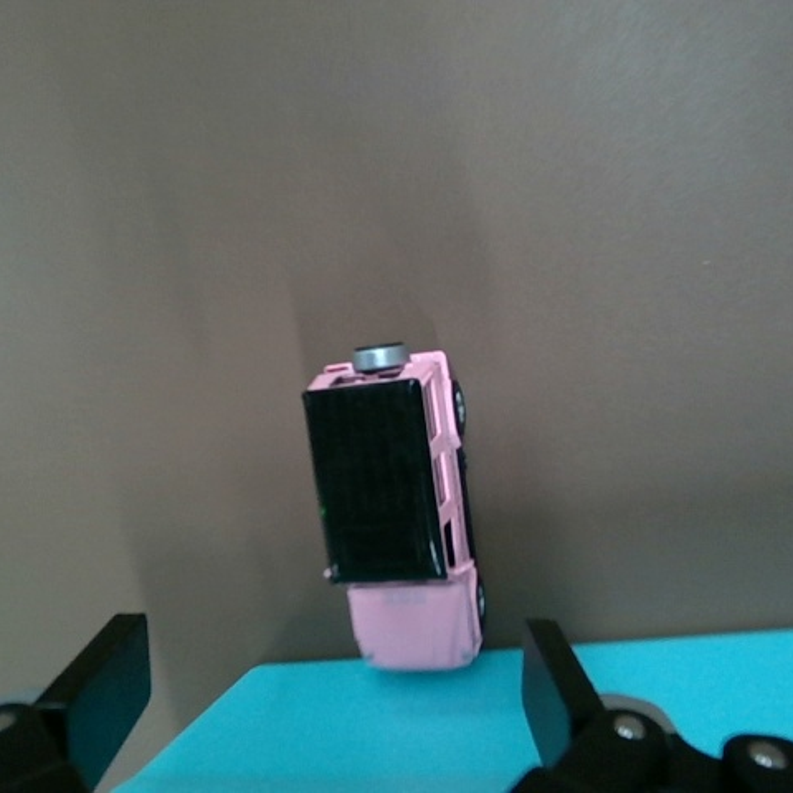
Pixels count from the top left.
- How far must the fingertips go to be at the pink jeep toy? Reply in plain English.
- 5.9 centimeters.
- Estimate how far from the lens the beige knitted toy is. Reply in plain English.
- I can't spot any beige knitted toy.
